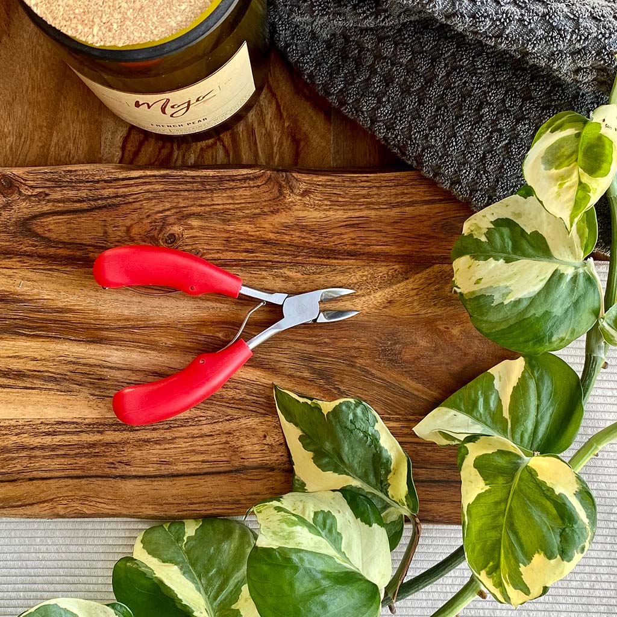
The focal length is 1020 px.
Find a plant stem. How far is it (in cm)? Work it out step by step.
Location: (403, 566)
Edge pixels: (388, 607), (419, 519)
Size in the image = √((419 - 388)² + (607 - 519)²) = 93 px
Actual size ≈ 4.3 cm
Distance from the camera = focal length × actual size / size in the image = 1020 × 4.3 / 93 = 47.2 cm
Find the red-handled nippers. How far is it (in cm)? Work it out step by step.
Location: (204, 364)
Edge pixels: (115, 393), (352, 291)
Size in the image = √((352 - 115)² + (393 - 291)²) = 258 px
Actual size ≈ 12.4 cm
Distance from the camera = focal length × actual size / size in the image = 1020 × 12.4 / 258 = 49.0 cm
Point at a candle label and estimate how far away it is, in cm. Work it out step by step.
Location: (185, 100)
Edge pixels: (114, 112), (253, 87)
Size in the image = √((253 - 114)² + (112 - 87)²) = 141 px
Actual size ≈ 6.5 cm
Distance from the camera = focal length × actual size / size in the image = 1020 × 6.5 / 141 = 47.0 cm
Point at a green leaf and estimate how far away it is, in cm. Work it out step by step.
Location: (521, 517)
Edge pixels: (494, 436), (544, 591)
Size in the image = √((544 - 494)² + (591 - 436)²) = 163 px
Actual size ≈ 6.7 cm
Distance from the camera = focal length × actual size / size in the image = 1020 × 6.7 / 163 = 41.9 cm
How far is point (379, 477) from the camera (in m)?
0.487
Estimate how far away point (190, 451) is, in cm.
51.6
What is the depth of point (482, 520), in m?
0.425
